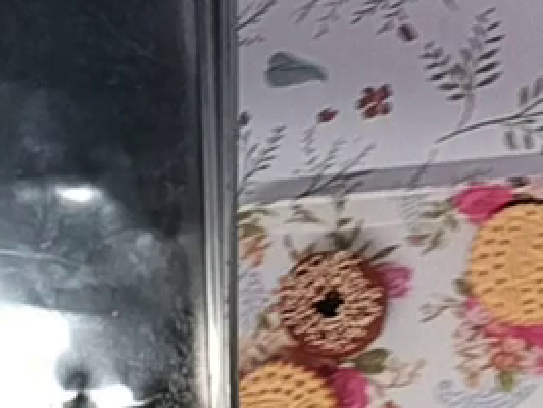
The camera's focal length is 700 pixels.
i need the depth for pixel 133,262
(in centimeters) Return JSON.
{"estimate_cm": 9.9}
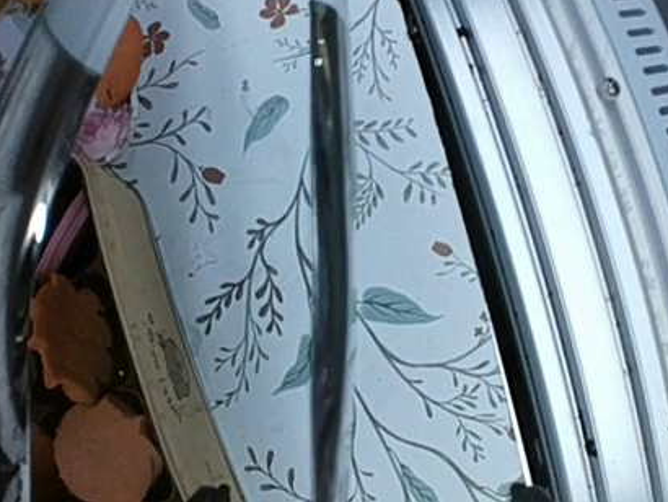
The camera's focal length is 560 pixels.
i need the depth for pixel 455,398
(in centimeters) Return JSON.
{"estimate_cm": 22.5}
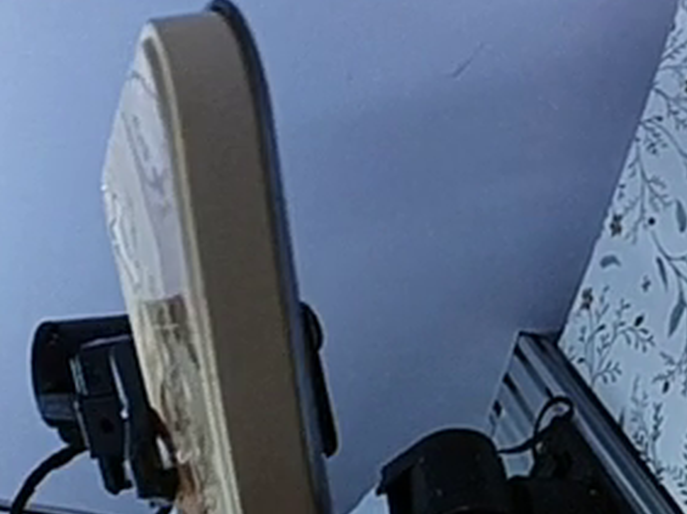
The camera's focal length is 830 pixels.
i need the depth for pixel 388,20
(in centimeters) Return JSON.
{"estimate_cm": 61.6}
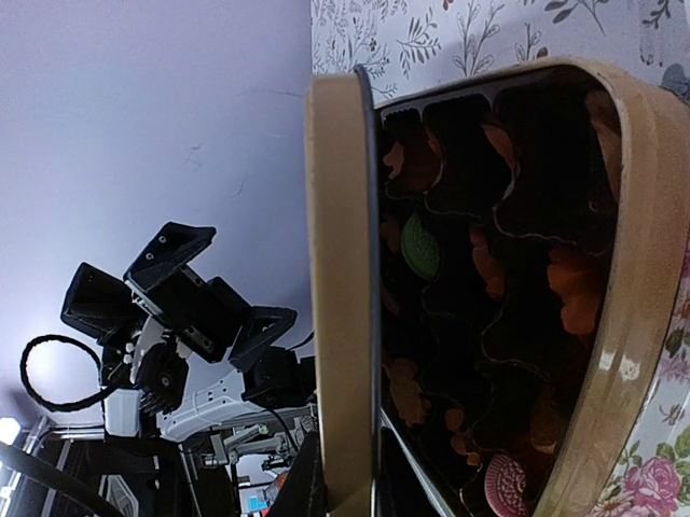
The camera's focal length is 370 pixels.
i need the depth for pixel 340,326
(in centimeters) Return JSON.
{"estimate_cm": 6.5}
